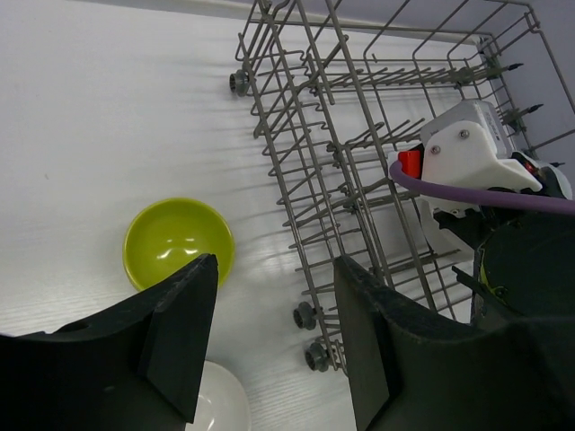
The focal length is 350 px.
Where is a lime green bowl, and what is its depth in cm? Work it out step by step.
Pixel: (178, 229)
Opposite edges: (123, 246), (232, 240)
Size in pixels = √((232 - 123)² + (246 - 240)²) = 109 px
True size ≈ 11.1 cm
Depth = focal length · true size / size in pixels = 350 · 11.1 / 109 = 35.6 cm
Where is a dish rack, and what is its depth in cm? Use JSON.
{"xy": [346, 92], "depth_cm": 58.9}
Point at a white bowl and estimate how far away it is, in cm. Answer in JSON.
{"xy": [222, 410], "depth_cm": 37.6}
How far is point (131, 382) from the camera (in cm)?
7.0
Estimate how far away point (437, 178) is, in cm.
23.2
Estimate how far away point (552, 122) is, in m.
0.637
